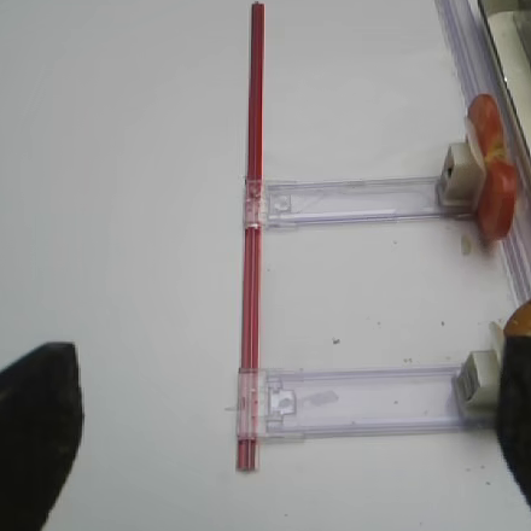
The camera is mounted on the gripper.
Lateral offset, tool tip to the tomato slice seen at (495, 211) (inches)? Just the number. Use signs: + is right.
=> 4.8
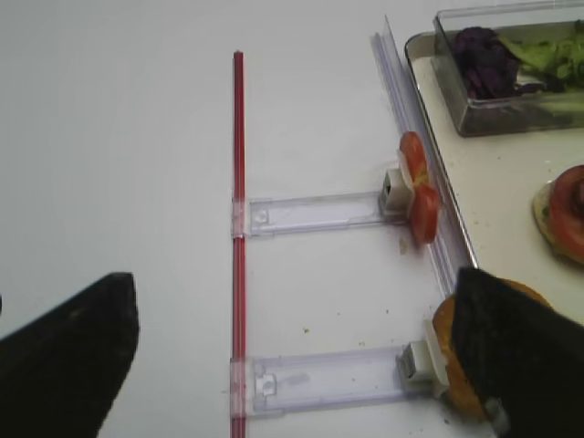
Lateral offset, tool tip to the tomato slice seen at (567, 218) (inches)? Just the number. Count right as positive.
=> 8.4
